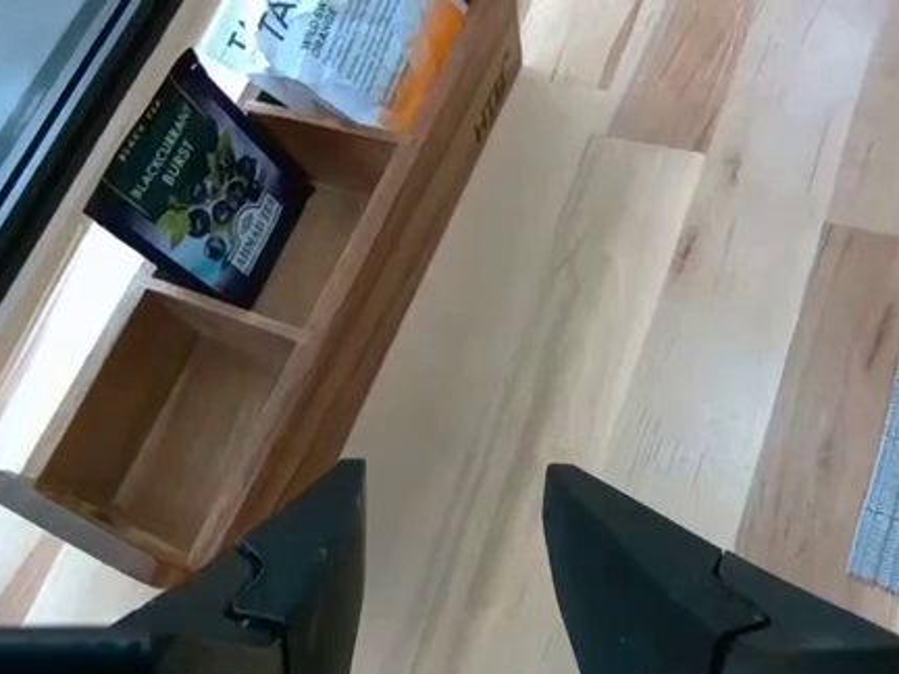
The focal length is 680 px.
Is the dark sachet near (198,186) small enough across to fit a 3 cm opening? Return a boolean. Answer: False
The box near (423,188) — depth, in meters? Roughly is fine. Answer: About 0.24 m
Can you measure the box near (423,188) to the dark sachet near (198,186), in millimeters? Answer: About 78 mm
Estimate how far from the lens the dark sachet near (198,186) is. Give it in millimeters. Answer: About 232 mm
